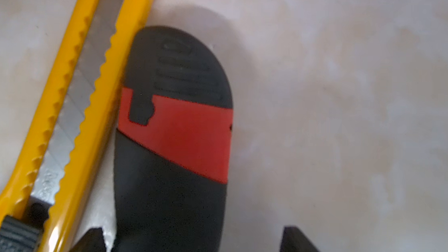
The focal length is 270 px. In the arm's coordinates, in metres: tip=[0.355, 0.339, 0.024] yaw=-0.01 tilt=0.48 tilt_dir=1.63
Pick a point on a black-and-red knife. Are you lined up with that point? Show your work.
Black-and-red knife: at (175, 176)
Spot straight below the gripper: (193, 248)
Offset right in the image ≈ -0.006 m
Offset up in the image ≈ 0.026 m
Image right, in the arm's axes = (cos(yaw), sin(yaw)) = (cos(-0.01), sin(-0.01)) = (1.000, -0.010)
Image up, in the arm's axes = (-sin(yaw), cos(yaw)) = (0.010, 1.000)
Move = offset right × image right + offset up × image up = -0.006 × (1.000, -0.010) + 0.026 × (0.010, 1.000) = (-0.006, 0.026) m
Goal = tip + move = (0.355, 0.339) + (-0.006, 0.026) = (0.349, 0.365) m
Length of the move = √((-0.006)² + 0.026²) = 0.027 m
Lined up (within 0.02 m)? 0.027 ≥ 0.02, so no
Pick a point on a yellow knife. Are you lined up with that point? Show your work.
Yellow knife: at (65, 97)
Spot straight below the gripper: (193, 248)
Offset right in the image ≈ -0.046 m
Offset up in the image ≈ 0.050 m
Image right, in the arm's axes = (cos(yaw), sin(yaw)) = (cos(-0.01), sin(-0.01)) = (1.000, -0.010)
Image up, in the arm's axes = (-sin(yaw), cos(yaw)) = (0.010, 1.000)
Move = offset right × image right + offset up × image up = -0.046 × (1.000, -0.010) + 0.050 × (0.010, 1.000) = (-0.045, 0.050) m
Goal = tip + move = (0.355, 0.339) + (-0.045, 0.050) = (0.310, 0.389) m
Length of the move = √((-0.045)² + 0.050²) = 0.067 m
Lined up (within 0.02 m)? 0.067 ≥ 0.02, so no
